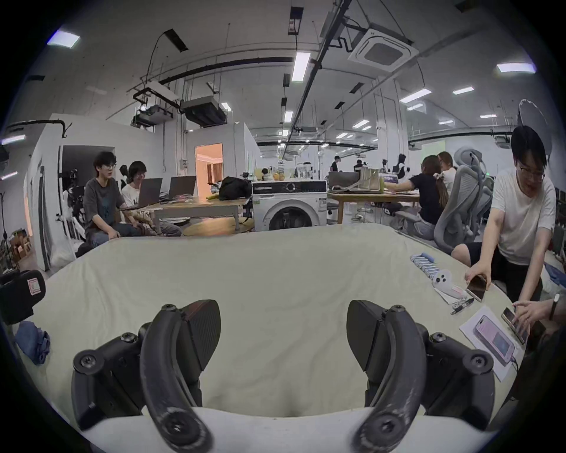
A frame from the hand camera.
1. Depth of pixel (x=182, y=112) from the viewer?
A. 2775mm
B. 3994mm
B. 3994mm
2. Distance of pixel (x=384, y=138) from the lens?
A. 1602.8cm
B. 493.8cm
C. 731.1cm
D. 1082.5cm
B. 493.8cm
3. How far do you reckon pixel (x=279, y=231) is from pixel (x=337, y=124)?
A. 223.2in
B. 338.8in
B. 338.8in
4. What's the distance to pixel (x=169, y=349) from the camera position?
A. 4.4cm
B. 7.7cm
A. 4.4cm
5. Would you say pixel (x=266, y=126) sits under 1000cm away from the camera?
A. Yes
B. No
A. Yes
